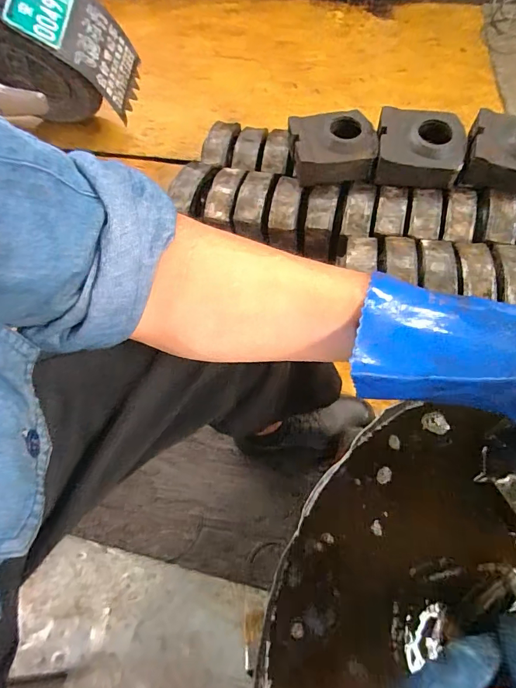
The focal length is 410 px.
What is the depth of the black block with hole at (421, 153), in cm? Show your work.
Endpoints: (378, 148), (467, 148)
Actual span ≈ 19.7 cm
Span in the image = 467 - 378 = 89 px
Distance from the camera = focal length × actual span / span in the image = 410 × 19.7 / 89 = 90.8 cm
